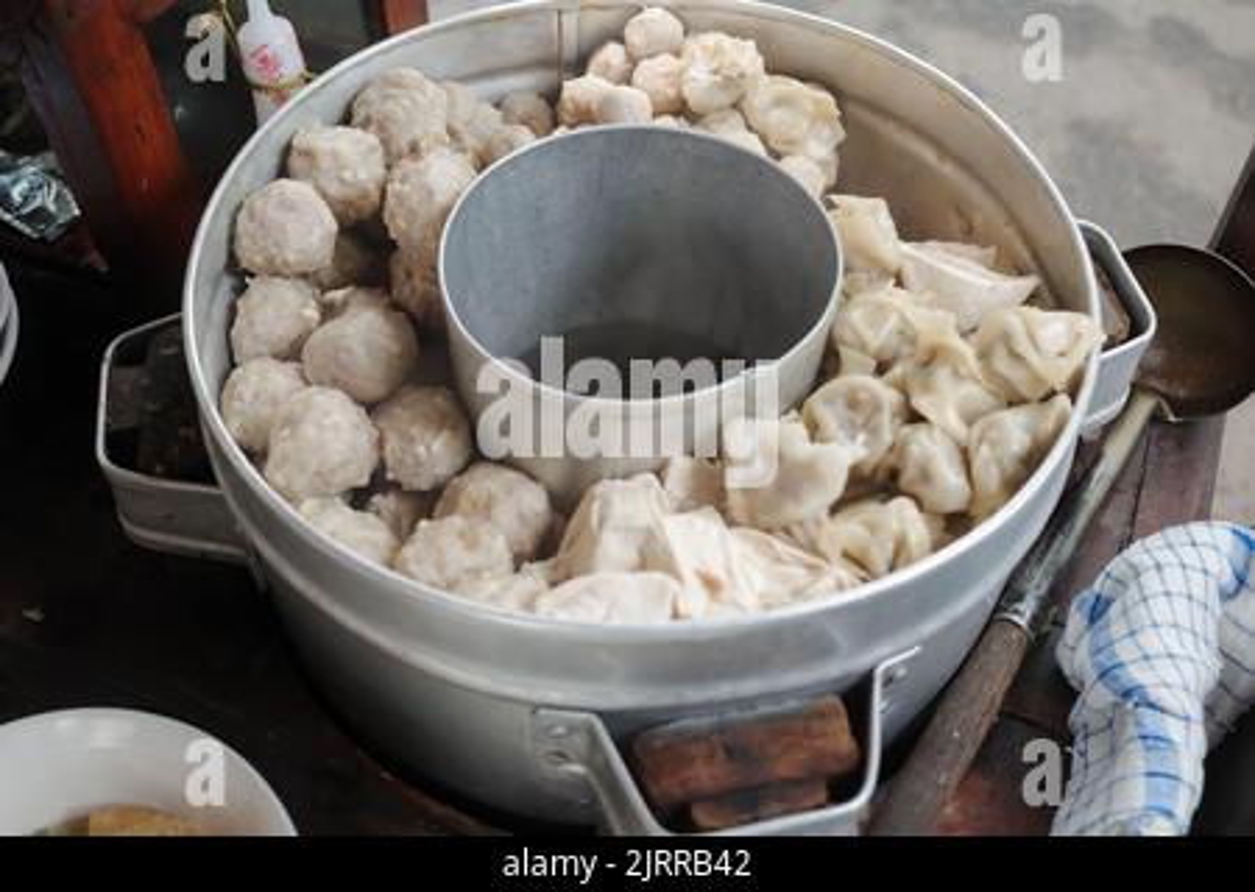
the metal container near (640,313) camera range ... 92.4 cm
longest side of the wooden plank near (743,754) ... 7.9 cm
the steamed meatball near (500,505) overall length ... 4.3 cm
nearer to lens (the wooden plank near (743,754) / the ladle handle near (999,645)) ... the wooden plank
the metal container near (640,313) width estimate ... 17.8 cm
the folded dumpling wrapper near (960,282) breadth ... 3.4 cm
